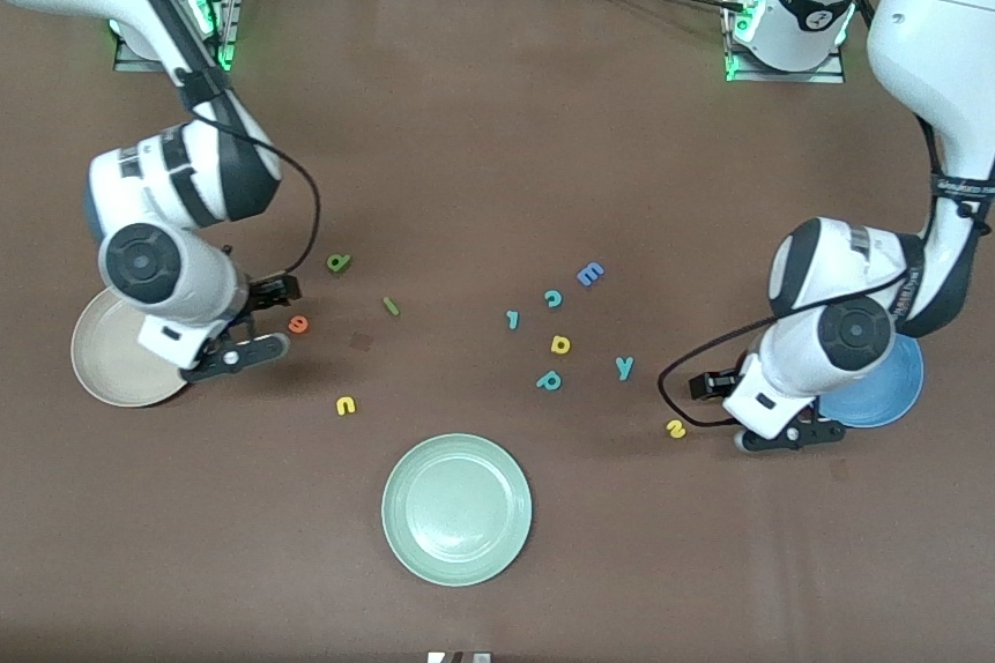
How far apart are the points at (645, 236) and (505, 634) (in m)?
0.614
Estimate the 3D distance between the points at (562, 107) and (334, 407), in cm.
60.8
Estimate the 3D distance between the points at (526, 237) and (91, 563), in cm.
76.4
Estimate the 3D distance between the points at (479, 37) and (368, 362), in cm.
59.1
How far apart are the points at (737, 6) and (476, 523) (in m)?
0.956
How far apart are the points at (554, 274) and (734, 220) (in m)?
0.298
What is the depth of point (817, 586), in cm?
99.5
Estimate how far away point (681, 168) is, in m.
1.204
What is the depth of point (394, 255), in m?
1.156
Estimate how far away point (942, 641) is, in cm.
97.8
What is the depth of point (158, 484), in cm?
104.2
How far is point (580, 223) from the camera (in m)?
1.177
